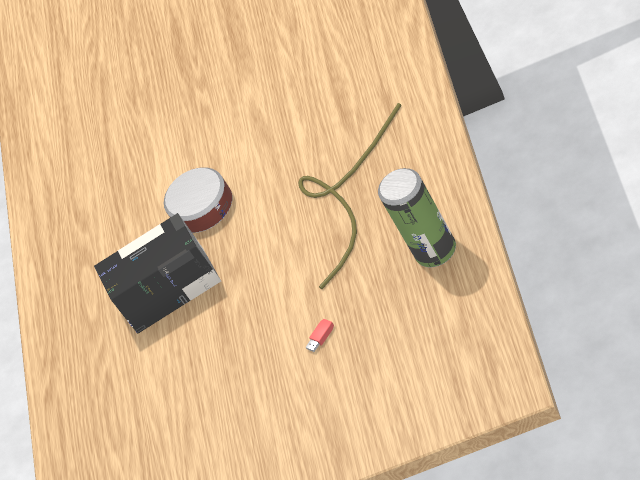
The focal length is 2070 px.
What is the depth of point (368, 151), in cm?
261.5
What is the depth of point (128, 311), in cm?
255.4
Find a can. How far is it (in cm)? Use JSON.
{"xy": [199, 198], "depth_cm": 263.6}
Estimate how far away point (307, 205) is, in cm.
260.7
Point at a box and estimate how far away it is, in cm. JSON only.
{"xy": [157, 273], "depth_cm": 253.2}
